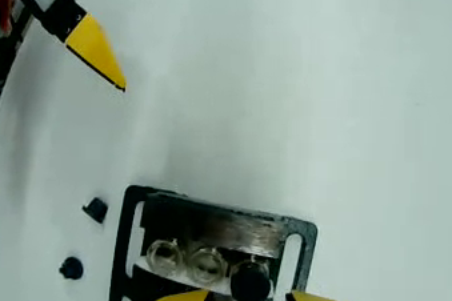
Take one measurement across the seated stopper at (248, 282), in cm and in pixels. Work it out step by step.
True size ~ 1.8 cm
Endpoints: (231, 280), (270, 286)
Size in the image = sqrt((270 - 231)**2 + (286 - 280)**2) = 39 px
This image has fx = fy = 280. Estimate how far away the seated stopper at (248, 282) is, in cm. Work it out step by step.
Distance = focal length * true size / size in the image = 280 * 1.8 / 39 = 12.9 cm
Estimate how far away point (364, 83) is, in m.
0.21
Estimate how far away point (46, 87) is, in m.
0.20
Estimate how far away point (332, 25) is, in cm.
21.4
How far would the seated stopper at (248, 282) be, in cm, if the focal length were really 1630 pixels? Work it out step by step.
Distance = focal length * true size / size in the image = 1630 * 1.8 / 39 = 75.2 cm
